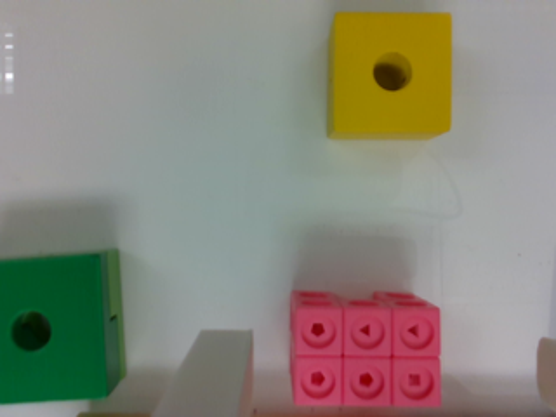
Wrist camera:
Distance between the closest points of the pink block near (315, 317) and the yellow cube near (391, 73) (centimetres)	7cm
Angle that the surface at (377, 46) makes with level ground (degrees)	5°
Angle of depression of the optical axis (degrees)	89°
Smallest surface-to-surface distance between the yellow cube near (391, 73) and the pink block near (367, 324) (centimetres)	7cm
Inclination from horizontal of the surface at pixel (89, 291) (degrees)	2°
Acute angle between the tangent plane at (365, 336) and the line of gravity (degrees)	85°
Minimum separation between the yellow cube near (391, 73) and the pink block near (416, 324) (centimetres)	7cm
